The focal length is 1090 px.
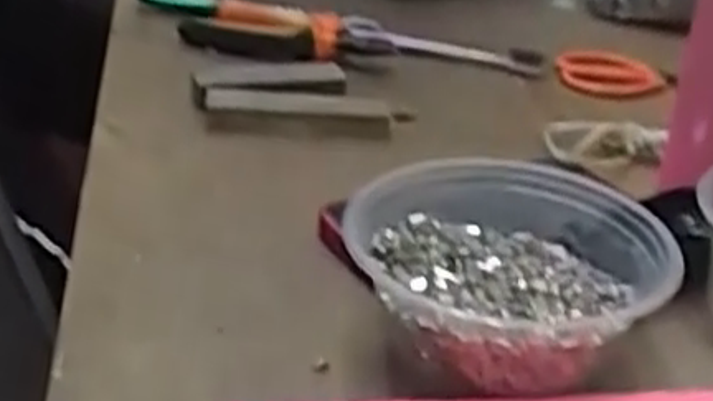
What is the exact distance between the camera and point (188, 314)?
19.13 inches

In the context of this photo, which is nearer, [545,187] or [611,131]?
[545,187]

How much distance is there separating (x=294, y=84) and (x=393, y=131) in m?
0.07

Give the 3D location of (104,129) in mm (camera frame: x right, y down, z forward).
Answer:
(-151, -42, 659)

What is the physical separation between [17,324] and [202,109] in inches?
14.13

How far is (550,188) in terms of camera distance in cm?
51.3

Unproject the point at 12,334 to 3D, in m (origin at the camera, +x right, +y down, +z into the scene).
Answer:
(-0.292, 0.114, 0.936)

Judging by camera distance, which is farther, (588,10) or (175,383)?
(588,10)

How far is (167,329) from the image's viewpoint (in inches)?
18.65

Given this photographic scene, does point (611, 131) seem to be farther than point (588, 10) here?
No

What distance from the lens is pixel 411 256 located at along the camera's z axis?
1.491ft

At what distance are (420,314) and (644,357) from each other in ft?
0.52

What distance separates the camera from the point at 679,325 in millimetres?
516

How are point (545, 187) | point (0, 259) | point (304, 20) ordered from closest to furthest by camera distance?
point (545, 187), point (304, 20), point (0, 259)

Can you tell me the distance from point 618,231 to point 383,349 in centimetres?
12.7

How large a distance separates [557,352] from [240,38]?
457 mm

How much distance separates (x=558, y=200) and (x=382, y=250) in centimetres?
10.0

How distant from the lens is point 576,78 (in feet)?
2.61

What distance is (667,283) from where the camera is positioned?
42.8cm

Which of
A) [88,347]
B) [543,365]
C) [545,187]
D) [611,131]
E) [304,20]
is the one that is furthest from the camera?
[304,20]

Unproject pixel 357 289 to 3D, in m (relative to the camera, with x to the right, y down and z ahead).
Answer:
(0.000, 0.043, 0.520)

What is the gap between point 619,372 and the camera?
1.687 ft

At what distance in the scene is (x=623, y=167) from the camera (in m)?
0.66
